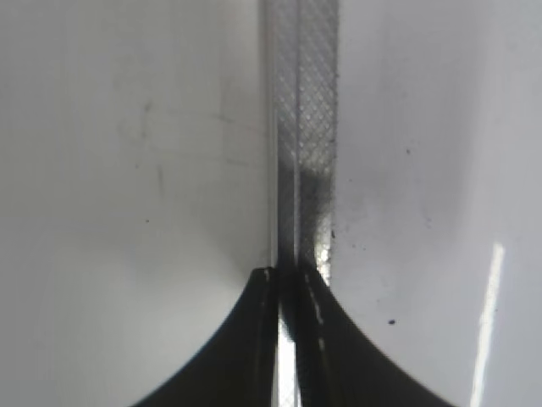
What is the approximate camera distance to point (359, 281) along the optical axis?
123mm

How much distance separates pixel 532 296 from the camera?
131 millimetres

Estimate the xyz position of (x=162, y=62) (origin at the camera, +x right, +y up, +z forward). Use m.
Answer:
(-0.027, 0.032, 0.104)

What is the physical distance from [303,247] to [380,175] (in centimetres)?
2.9

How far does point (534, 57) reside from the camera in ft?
0.37

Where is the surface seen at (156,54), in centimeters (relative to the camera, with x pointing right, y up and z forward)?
(-2.8, 3.3, 10.3)

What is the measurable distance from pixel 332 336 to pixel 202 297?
50 mm

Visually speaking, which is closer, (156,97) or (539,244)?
(156,97)

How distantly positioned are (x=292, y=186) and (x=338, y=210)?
0.59 inches

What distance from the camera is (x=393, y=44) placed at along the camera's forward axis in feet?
0.35

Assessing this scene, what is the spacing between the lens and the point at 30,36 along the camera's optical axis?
9.9 centimetres

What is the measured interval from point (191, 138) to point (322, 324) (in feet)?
0.18

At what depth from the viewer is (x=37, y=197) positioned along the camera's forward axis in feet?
0.36

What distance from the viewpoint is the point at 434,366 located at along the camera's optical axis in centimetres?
13.3

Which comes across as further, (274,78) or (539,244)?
(539,244)

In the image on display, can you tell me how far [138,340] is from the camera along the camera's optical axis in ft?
0.40

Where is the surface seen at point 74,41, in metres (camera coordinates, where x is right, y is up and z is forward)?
(-0.047, 0.035, 0.101)

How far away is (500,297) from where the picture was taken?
129 mm

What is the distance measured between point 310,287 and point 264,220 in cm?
2.3
